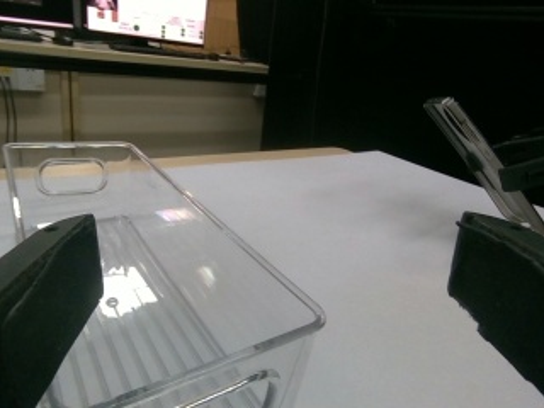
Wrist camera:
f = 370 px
Input: whats closer to the camera the surface at x=221, y=215 or the tray at pixel x=158, y=262
[a] the surface at x=221, y=215
[b] the tray at pixel x=158, y=262
Output: [b]
Input: Let me check the distance from the tray at pixel x=158, y=262 to the case at pixel x=480, y=160.
[a] 9.9cm
[b] 17.6cm
[c] 5.6cm
[d] 31.1cm
Output: [d]
Input: How much distance separates the camera from the case at pixel x=480, y=160?
[a] 22.9cm
[b] 36.8cm
Output: [b]
Input: please estimate depth for the surface at x=498, y=340
[a] 7.4cm
[b] 18.6cm
[c] 4.7cm
[d] 11.7cm
Output: [a]
Input: How much distance separates the camera from the surface at x=223, y=271?
[a] 20.7cm
[b] 12.1cm
Output: [a]
